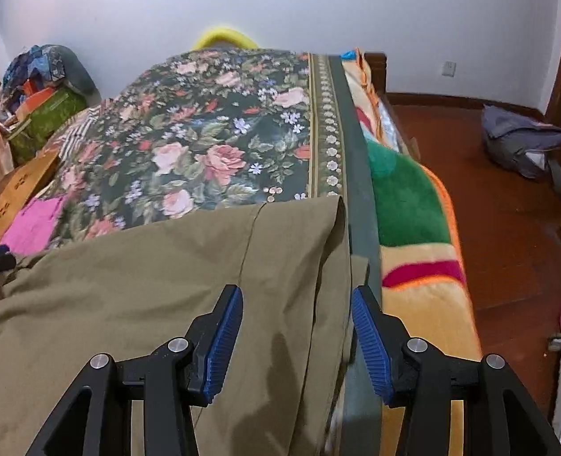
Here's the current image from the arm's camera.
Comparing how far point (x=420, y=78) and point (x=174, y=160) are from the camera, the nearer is point (x=174, y=160).
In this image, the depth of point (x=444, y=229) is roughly 25 cm.
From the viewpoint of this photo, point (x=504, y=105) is 126 cm away.
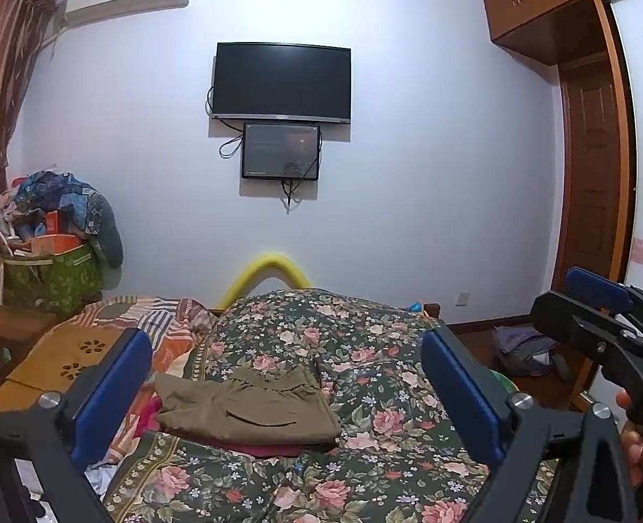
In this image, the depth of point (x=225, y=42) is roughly 140 cm.
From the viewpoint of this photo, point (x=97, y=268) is 154 cm away.
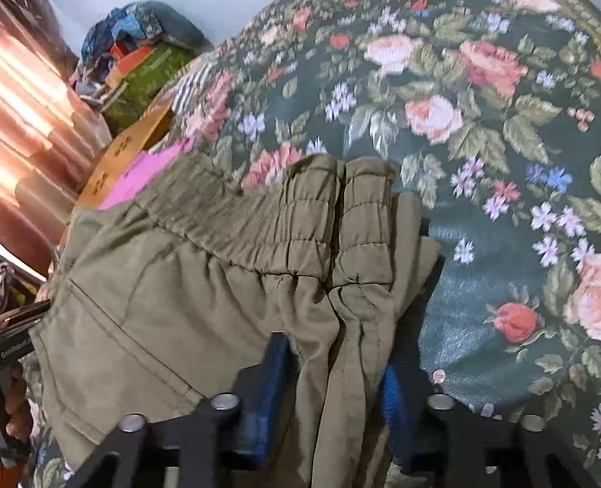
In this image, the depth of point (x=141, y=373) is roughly 13 cm.
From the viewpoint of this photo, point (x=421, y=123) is 16 cm away.
